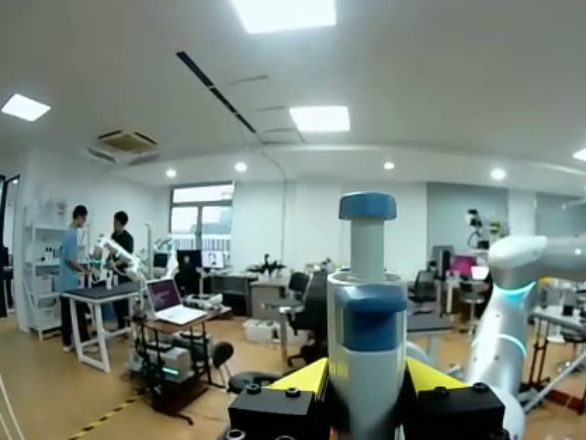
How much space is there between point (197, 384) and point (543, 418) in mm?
2848

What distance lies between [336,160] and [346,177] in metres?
1.060

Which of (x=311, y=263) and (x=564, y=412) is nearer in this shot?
(x=564, y=412)

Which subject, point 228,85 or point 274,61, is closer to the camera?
point 274,61

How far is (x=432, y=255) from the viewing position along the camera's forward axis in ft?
16.126

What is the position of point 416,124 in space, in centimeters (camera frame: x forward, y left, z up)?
(304.0, -133.5, 111.1)

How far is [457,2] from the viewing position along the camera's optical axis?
1.190m

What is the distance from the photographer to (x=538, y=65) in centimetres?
144.6

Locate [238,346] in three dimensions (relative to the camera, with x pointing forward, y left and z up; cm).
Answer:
(342.2, 73.6, -151.8)

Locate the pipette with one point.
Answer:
(366,319)

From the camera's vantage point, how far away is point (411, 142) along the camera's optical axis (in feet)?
11.728

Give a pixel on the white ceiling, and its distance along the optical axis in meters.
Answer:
(464, 66), 1.813 meters

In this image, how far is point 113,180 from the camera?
468.0cm

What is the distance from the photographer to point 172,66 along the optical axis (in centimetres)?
206.5

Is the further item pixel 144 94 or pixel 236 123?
pixel 236 123

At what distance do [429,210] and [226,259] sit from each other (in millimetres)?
3938

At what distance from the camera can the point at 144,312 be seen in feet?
6.261

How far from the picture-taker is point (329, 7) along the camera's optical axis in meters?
1.415

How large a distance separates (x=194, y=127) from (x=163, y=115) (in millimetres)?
475
